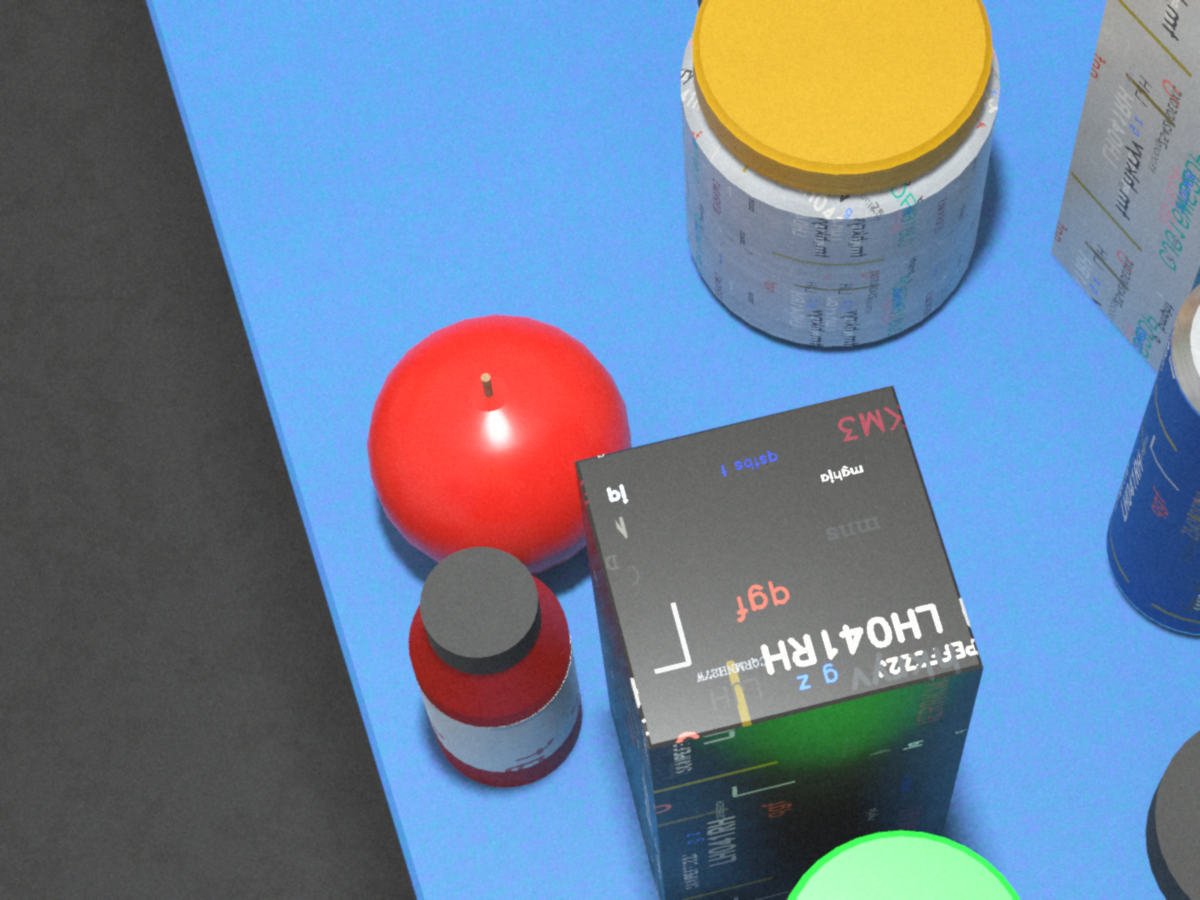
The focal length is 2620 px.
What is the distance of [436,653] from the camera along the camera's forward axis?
0.672 m

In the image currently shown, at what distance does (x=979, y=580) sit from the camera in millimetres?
756

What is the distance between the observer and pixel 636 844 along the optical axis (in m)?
0.729

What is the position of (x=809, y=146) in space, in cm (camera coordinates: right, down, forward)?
(5.6, -8.1, 69.9)

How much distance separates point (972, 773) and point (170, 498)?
1.050 m

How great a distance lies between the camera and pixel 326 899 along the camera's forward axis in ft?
5.227

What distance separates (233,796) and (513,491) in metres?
0.958

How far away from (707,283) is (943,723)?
233 mm

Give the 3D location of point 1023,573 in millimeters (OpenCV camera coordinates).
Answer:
(122, 36, 756)

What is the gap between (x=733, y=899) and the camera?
690 mm

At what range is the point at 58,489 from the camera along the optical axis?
1715mm

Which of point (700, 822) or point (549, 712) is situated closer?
point (700, 822)

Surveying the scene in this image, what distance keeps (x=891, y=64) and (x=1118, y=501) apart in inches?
5.39

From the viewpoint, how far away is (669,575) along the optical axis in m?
0.575

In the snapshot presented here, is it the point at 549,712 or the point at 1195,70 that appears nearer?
the point at 1195,70

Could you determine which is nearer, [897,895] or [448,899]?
[897,895]

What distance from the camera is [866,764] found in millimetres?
608

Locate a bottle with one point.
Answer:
(495, 668)
